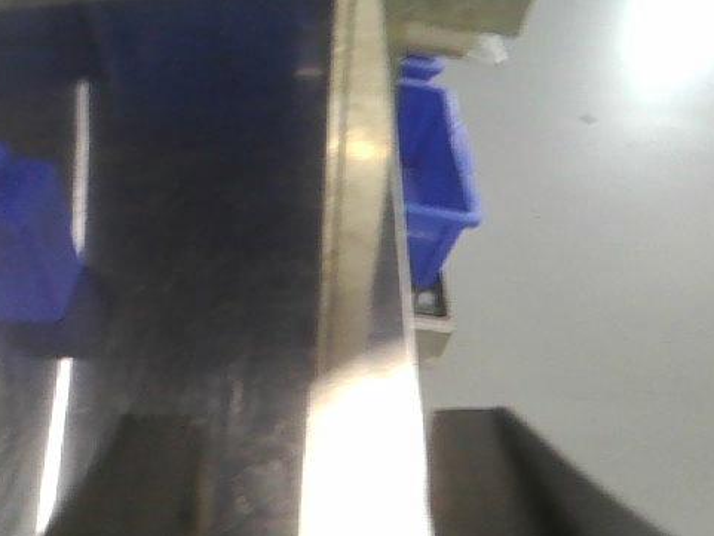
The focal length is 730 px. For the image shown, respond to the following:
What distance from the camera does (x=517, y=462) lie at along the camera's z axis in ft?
0.309

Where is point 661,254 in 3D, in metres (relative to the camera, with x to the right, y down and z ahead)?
(0.591, -0.027, 1.473)

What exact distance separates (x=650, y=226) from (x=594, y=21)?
864 mm

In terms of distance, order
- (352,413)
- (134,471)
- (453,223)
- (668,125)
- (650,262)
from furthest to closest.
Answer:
(668,125), (650,262), (453,223), (352,413), (134,471)

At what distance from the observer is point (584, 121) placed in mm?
1778

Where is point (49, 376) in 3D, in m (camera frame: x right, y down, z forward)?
(-0.142, 0.050, 0.333)

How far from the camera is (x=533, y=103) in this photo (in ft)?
5.974

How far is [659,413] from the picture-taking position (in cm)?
121.0

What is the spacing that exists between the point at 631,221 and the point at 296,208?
1.256 metres

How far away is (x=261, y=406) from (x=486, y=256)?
1141mm

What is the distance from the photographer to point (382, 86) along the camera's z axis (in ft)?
1.712

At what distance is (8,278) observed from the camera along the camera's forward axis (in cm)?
33.6

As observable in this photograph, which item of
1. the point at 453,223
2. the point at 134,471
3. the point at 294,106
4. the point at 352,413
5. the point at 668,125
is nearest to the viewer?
the point at 134,471

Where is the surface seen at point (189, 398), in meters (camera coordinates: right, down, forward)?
(-0.077, 0.060, 0.332)

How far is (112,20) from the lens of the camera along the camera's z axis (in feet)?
1.848

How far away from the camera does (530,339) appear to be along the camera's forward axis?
1291mm

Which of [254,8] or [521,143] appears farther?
[521,143]

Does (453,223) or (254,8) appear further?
(453,223)

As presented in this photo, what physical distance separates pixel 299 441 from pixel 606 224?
4.333ft

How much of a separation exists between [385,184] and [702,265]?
47.31 inches

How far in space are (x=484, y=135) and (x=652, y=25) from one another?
77.6cm

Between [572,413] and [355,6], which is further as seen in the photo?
[572,413]

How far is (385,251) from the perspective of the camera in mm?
408
